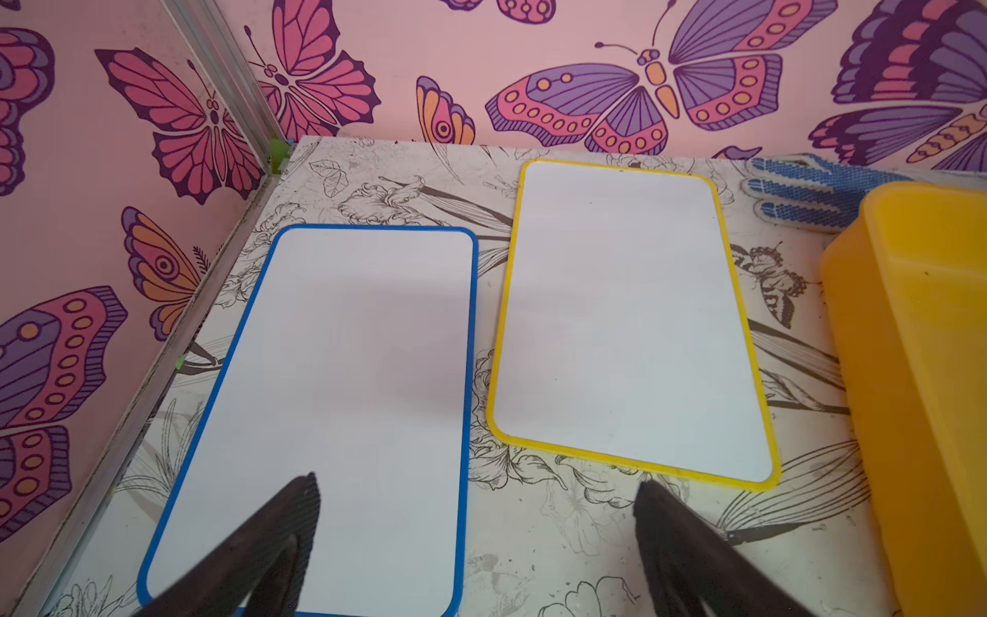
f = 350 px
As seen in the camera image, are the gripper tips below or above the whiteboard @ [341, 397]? In the camera image, the gripper tips are below the whiteboard @ [341, 397].
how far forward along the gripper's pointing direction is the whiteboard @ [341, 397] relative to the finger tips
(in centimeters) 15.7 centimetres or so.
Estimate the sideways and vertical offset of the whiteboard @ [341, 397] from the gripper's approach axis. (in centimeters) Shift 11.0 centimetres left and 10.4 centimetres down.
